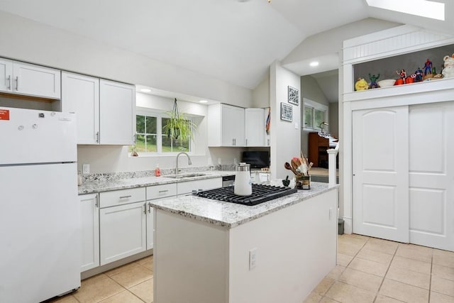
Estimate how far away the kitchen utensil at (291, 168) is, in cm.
254.1
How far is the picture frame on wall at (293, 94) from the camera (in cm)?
518.0
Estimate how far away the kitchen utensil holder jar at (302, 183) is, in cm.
243.9
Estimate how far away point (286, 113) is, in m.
4.949
